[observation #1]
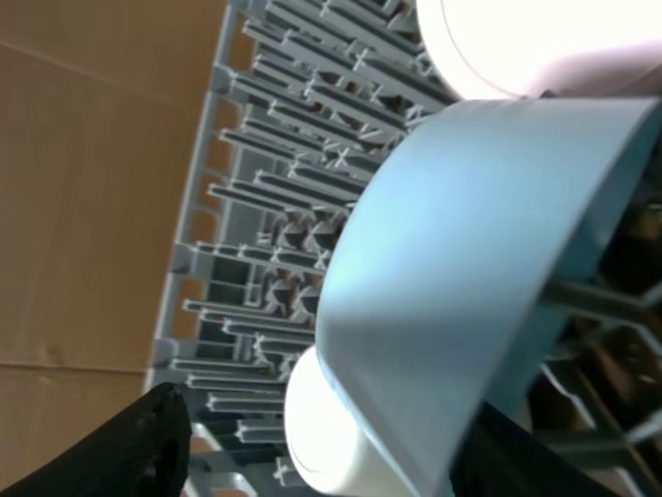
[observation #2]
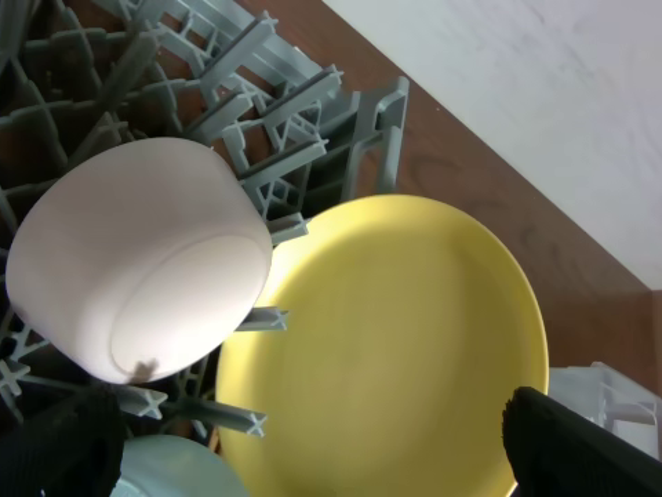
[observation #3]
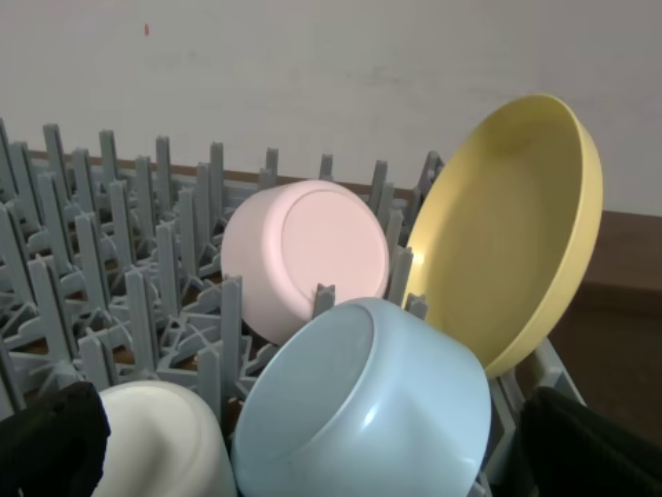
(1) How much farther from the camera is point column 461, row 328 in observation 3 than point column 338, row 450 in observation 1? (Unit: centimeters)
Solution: 13.9 cm
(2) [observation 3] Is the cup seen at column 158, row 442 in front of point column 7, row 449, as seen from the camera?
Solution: No
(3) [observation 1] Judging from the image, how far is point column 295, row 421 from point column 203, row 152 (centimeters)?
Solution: 33.7 cm
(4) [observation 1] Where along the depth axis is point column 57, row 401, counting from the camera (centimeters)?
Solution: 56.3 cm
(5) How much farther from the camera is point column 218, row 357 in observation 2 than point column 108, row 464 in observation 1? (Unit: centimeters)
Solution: 22.3 cm
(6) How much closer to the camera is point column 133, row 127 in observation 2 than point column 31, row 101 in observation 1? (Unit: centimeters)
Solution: 25.9 cm
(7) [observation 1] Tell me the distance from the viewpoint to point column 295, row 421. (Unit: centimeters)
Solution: 18.4 cm
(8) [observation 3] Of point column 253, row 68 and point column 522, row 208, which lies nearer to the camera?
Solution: Point column 522, row 208
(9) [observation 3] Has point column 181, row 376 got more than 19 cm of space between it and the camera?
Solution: Yes
